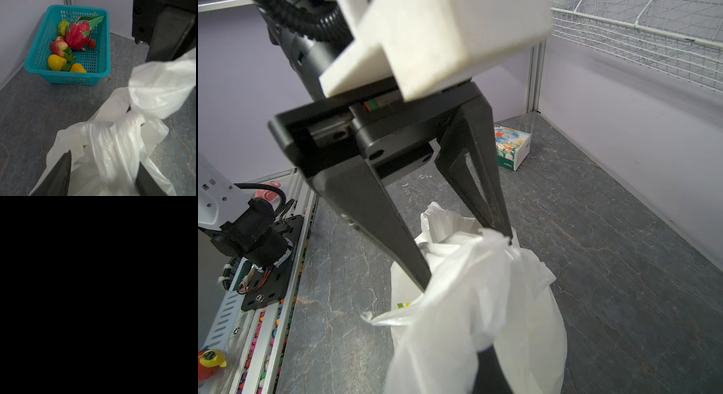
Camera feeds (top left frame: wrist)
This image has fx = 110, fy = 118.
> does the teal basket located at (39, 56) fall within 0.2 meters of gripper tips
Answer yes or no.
No
